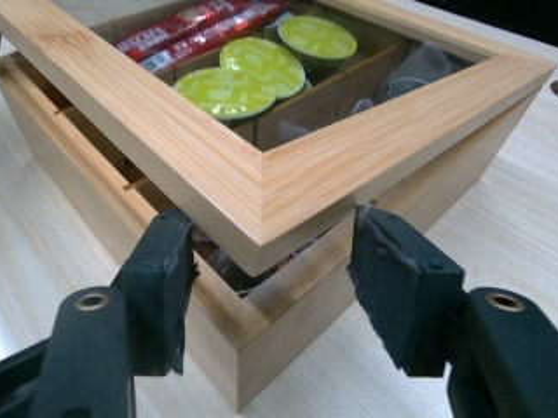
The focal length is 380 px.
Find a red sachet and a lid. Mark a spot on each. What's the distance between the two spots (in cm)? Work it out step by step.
Red sachet: pixel (196, 18), depth ≈ 26.5 cm
Lid: pixel (311, 35), depth ≈ 24.6 cm
Offset across the image ≈ 8.0 cm
Depth offset = 26.5 − 24.6 = 1.9 cm
Total distance = √(offset across the image² + depth offset²) = √(8.0² + 1.9²) = 8.2 cm
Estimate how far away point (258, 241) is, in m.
0.079
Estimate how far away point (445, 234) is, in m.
0.235
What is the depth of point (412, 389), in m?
0.174
